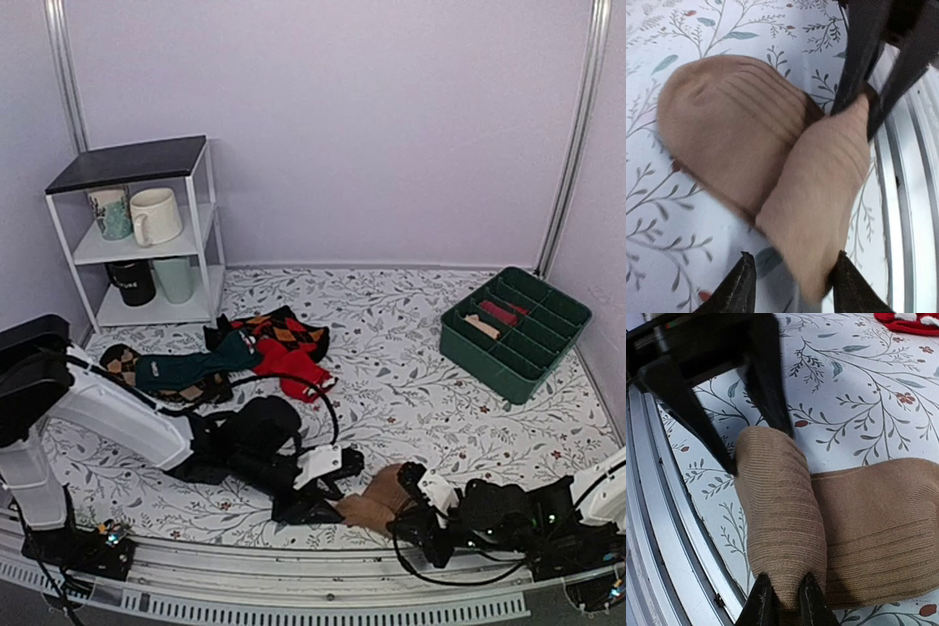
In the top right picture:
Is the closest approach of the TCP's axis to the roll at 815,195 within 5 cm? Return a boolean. True
